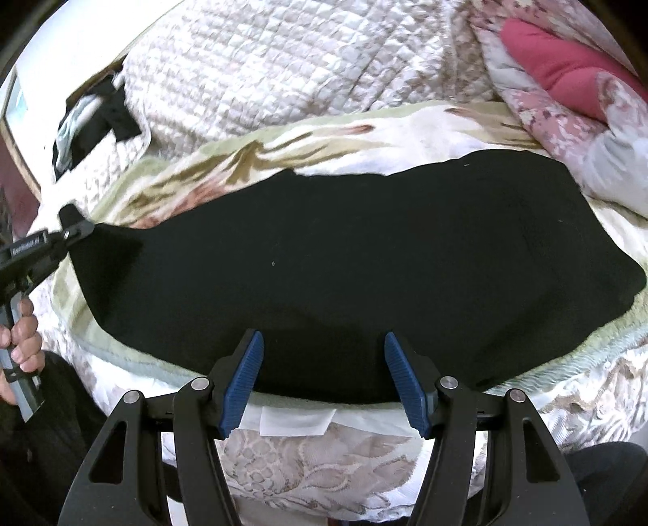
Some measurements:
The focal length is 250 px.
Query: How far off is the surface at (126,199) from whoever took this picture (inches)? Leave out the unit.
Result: 16.7
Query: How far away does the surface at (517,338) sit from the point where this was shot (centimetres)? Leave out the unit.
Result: 10.6
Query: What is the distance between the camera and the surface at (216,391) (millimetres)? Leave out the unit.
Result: 72
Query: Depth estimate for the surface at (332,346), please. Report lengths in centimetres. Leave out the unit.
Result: 13.8
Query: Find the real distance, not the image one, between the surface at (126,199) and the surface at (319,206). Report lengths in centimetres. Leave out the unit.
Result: 50.4
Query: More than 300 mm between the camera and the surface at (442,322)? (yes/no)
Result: No
